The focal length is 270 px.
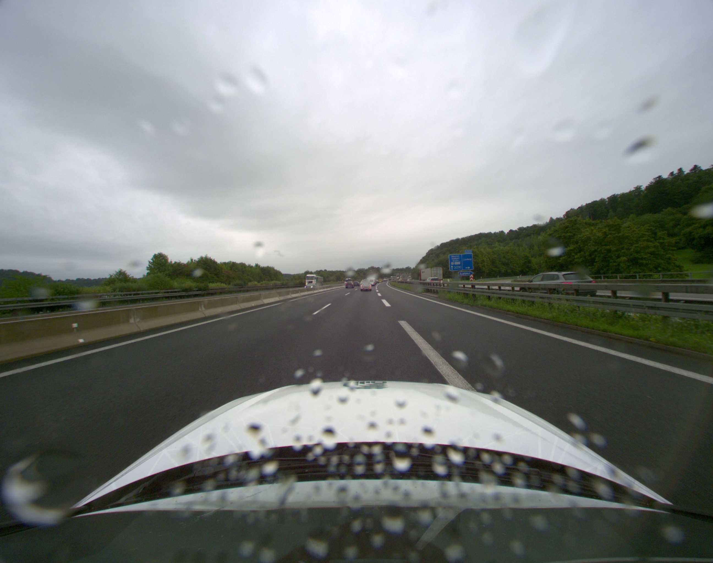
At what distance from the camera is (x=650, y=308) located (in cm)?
656

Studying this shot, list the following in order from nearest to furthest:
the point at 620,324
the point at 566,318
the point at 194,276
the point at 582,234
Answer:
the point at 620,324 < the point at 566,318 < the point at 582,234 < the point at 194,276

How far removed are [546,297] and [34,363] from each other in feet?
47.8

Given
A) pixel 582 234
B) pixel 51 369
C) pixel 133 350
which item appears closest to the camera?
pixel 51 369

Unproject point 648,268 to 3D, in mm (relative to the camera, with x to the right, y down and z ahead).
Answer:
(28956, -1094, 26878)

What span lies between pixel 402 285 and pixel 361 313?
42.6 m

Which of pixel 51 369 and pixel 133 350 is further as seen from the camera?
pixel 133 350

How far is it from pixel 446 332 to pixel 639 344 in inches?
166

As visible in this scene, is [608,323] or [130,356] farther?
[608,323]

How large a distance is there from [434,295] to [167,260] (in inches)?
3104

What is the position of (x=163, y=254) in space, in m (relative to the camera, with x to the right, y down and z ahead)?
(-54.20, -6.75, 72.98)

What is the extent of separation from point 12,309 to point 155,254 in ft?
211

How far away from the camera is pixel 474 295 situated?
18.1m

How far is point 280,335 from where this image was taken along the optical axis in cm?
772

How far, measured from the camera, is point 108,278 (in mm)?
58581

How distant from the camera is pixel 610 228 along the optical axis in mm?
30532

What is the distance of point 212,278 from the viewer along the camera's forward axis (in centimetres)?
7961

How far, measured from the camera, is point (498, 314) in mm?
11481

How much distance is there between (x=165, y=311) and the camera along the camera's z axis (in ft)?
33.0

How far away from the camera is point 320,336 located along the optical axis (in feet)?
24.7

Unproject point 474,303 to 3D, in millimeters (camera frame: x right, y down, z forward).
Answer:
(6730, 1403, 15869)

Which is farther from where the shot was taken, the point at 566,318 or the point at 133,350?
the point at 566,318

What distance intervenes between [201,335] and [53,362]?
296cm
